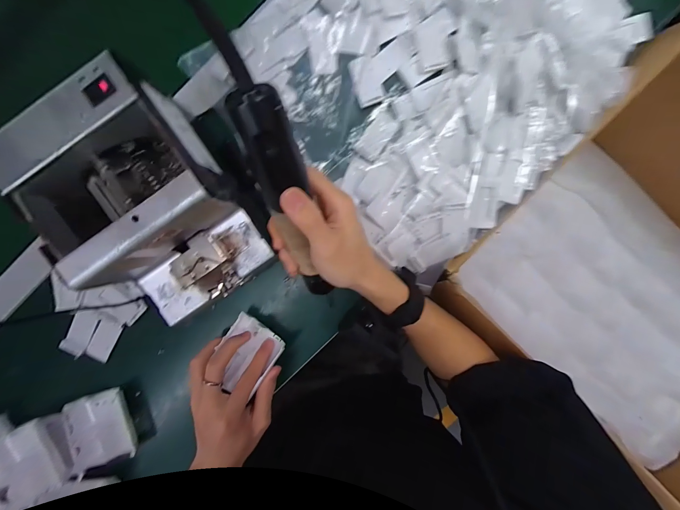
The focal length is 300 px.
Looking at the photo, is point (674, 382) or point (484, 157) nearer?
point (484, 157)

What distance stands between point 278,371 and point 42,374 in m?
0.299

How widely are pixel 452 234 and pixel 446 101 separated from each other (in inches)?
5.48

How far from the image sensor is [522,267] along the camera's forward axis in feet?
1.740

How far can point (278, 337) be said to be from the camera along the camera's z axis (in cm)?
34.1

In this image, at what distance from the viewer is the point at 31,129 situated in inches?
8.23

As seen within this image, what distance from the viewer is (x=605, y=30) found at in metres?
0.322

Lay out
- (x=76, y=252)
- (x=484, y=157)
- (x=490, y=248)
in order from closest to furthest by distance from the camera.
(x=76, y=252)
(x=484, y=157)
(x=490, y=248)

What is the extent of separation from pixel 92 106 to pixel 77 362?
31.5 cm

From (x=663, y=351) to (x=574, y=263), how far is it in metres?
0.234

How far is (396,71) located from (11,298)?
0.582m

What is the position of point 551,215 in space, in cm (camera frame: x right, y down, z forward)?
(37.1, -6.8, 51.8)

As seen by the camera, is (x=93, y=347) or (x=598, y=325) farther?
(x=598, y=325)

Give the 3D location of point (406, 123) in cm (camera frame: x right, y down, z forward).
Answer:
(7.6, -14.9, 33.6)

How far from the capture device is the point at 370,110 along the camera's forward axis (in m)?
0.343

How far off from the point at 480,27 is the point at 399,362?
50.8cm

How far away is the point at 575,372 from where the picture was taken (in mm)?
536

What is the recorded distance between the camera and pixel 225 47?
0.516 ft

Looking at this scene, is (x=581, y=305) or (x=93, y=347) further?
(x=581, y=305)

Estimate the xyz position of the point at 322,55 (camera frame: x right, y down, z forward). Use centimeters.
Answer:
(-2.0, -22.4, 33.5)

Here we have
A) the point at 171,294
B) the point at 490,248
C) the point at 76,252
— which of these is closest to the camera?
the point at 76,252

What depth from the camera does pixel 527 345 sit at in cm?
52.9

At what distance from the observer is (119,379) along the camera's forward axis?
36.3 cm
